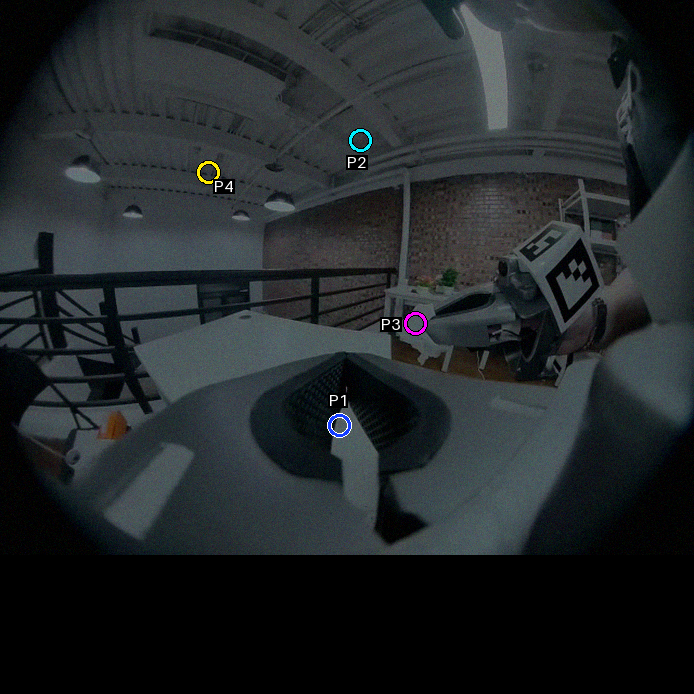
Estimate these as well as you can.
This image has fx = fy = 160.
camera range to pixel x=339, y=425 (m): 0.26
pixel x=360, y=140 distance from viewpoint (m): 2.19
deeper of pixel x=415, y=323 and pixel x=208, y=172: pixel x=208, y=172
